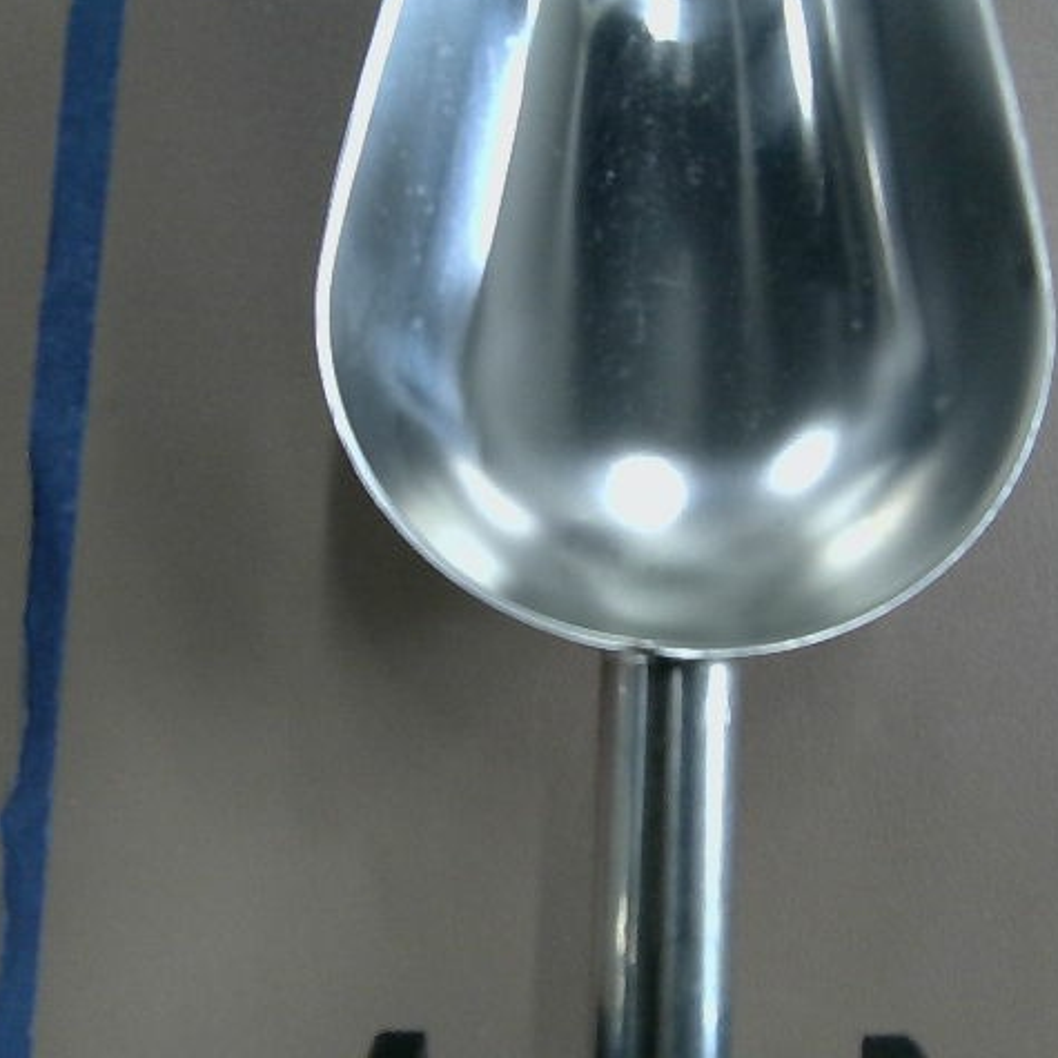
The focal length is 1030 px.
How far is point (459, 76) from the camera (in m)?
0.156
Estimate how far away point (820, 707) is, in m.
0.182
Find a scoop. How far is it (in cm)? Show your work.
Location: (687, 324)
Edges: (395, 523), (987, 523)
Span in pixels = 987 - 395 = 592 px
Real span ~ 8.3 cm
Depth = focal length * real span / span in pixels = 1030 * 8.3 / 592 = 14.4 cm
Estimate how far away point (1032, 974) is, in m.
0.183
